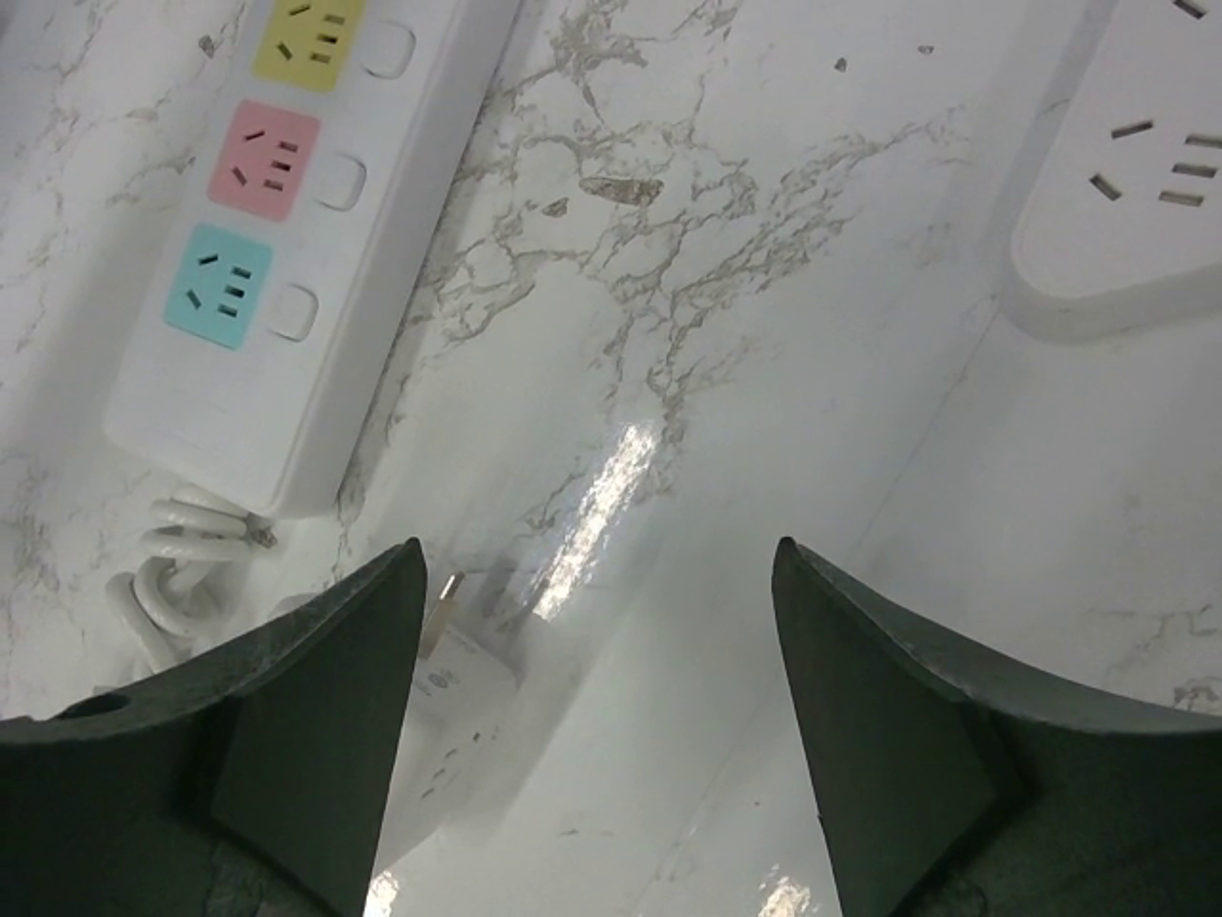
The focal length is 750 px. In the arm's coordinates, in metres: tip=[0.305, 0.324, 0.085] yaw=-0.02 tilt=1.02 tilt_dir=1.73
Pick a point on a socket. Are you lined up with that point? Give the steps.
Socket: pixel (270, 142)
Where the gripper would land, going straight down: (669, 562)
Offset right in the image ~ -0.118 m
Offset up in the image ~ 0.131 m
Image right, in the arm's axes = (cos(yaw), sin(yaw)) = (cos(-0.02), sin(-0.02)) = (1.000, -0.020)
Image up, in the arm's axes = (-sin(yaw), cos(yaw)) = (0.020, 1.000)
Move = offset right * image right + offset up * image up = -0.118 * (1.000, -0.020) + 0.131 * (0.020, 1.000) = (-0.115, 0.133) m
New position = tip + move = (0.305, 0.324) + (-0.115, 0.133) = (0.190, 0.457) m
Length of the move = sqrt((-0.115)**2 + 0.133**2) = 0.176 m
Lined up (within 0.02 m)? 0.176 >= 0.02, so no
